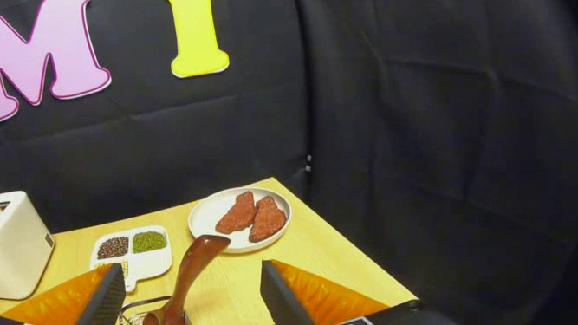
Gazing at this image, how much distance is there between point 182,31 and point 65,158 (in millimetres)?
472

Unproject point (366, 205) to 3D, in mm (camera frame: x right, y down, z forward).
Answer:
(269, 161, 901)

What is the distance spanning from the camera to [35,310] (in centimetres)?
5.8

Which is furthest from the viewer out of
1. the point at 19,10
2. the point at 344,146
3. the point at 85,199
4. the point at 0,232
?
the point at 344,146

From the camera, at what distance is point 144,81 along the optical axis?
0.571 m

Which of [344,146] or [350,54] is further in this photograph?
[344,146]

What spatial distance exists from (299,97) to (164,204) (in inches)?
21.83

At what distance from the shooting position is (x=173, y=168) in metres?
0.691

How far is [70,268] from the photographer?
36.9cm

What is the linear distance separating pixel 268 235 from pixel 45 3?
75.6 cm

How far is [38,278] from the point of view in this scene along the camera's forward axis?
31.2 centimetres

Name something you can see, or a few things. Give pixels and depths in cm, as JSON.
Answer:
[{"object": "white toaster", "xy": [4, 254], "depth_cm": 24.1}]

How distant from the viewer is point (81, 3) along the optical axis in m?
0.405

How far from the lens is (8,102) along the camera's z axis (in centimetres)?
37.2

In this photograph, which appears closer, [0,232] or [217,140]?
[0,232]

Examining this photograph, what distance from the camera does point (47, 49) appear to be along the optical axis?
397 mm

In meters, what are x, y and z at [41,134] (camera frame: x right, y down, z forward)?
(-0.561, -0.067, 0.450)

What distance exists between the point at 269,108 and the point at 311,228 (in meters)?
0.458
